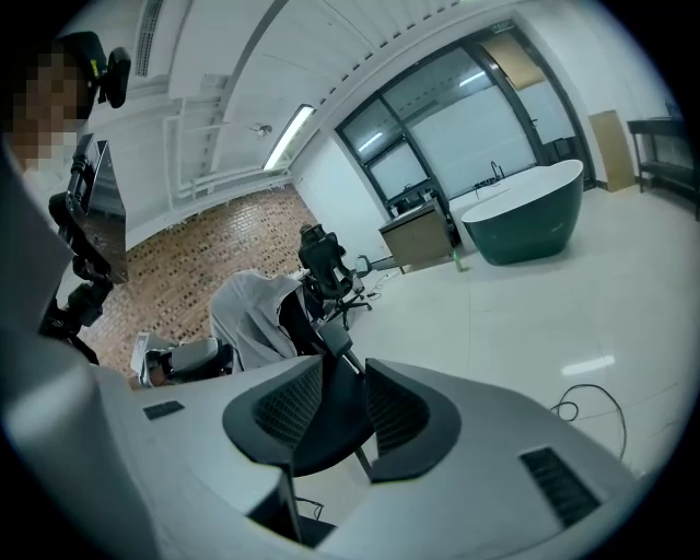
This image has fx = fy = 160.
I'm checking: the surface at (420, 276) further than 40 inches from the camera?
Yes.
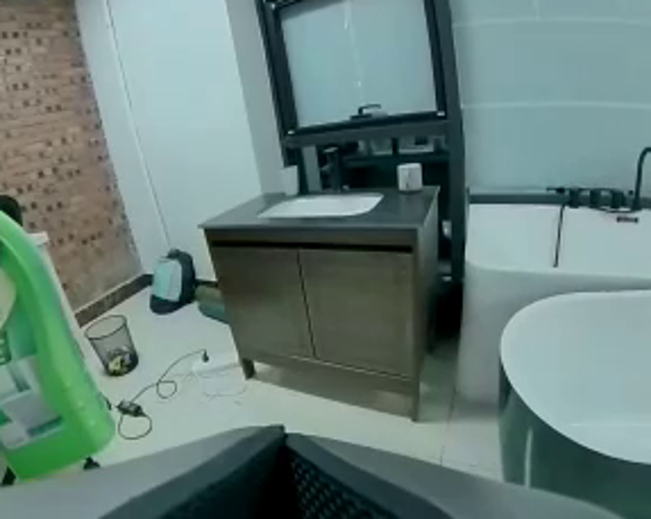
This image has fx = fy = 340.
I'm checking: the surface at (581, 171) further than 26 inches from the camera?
Yes.
